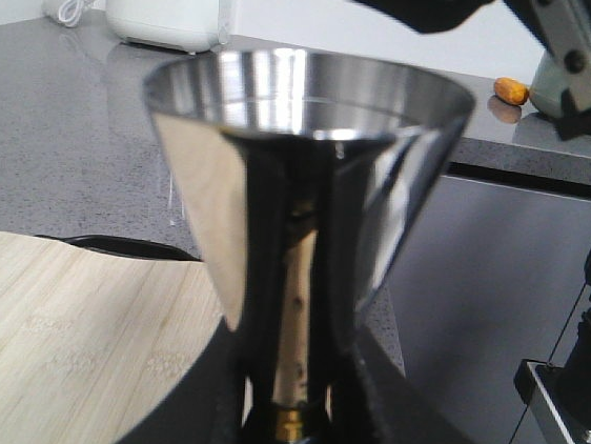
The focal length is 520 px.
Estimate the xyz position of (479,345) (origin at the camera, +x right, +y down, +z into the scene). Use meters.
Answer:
(0.297, 0.199, 0.851)

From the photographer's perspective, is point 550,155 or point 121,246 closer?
point 121,246

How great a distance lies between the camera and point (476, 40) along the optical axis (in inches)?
45.19

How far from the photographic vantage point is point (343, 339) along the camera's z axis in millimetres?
86

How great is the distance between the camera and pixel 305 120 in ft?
0.402

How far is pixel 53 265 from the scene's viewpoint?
280mm

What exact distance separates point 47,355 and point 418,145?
209 mm

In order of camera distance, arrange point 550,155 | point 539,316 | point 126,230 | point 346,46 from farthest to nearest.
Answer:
1. point 346,46
2. point 539,316
3. point 550,155
4. point 126,230

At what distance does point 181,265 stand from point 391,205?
24.0 cm

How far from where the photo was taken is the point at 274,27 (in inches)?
46.65

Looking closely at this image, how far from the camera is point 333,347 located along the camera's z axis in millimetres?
85

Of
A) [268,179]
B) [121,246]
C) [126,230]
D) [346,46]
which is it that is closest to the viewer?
[268,179]

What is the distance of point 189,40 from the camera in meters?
0.894

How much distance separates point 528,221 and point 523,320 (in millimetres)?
168

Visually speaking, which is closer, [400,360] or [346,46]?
[400,360]

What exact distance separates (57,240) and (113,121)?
0.264 m

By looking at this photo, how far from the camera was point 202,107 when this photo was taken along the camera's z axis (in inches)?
4.27

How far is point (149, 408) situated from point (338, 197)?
173 millimetres

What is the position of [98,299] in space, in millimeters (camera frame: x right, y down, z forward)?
(-98, 38, 260)

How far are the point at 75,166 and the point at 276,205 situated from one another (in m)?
0.418

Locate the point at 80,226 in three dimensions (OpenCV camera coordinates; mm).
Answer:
(-147, 3, 355)

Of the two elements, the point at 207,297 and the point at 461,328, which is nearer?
the point at 207,297

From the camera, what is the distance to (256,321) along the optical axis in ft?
0.267
